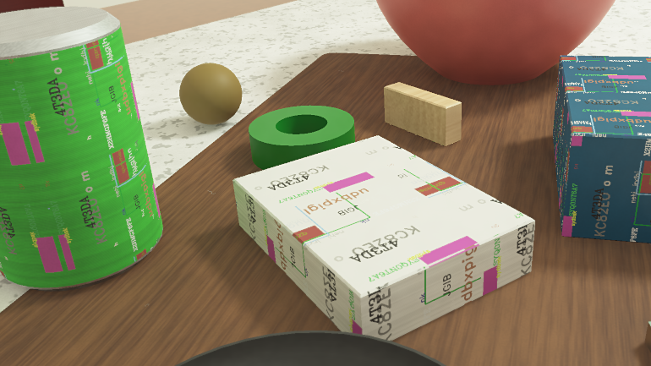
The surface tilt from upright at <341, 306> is 0 degrees.
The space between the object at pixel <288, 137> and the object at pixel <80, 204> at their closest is 7.3 cm.
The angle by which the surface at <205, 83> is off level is 51 degrees.
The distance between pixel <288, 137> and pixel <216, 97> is 8.0 cm.
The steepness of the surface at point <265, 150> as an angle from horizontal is 90 degrees.
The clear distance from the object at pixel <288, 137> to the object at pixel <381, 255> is 2.7 cm.
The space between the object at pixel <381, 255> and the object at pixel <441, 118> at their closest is 5.7 cm.
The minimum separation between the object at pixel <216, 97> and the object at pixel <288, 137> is 3.5 cm.
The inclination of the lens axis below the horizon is 27 degrees.
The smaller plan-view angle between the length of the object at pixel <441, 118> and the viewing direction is 34 degrees.
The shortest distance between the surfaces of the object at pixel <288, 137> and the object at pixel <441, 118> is 3.5 cm.
